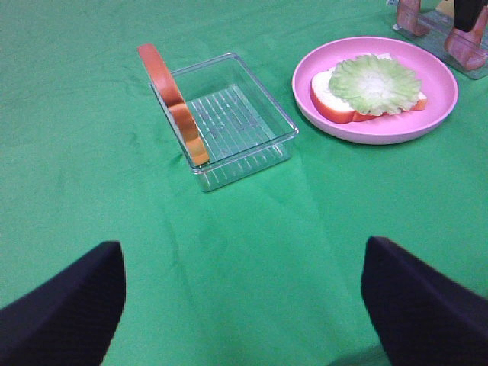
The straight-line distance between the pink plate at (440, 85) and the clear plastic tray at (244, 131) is 0.269 metres.
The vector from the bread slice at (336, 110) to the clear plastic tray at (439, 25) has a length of 0.254 metres.
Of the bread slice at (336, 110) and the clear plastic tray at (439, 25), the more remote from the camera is the clear plastic tray.
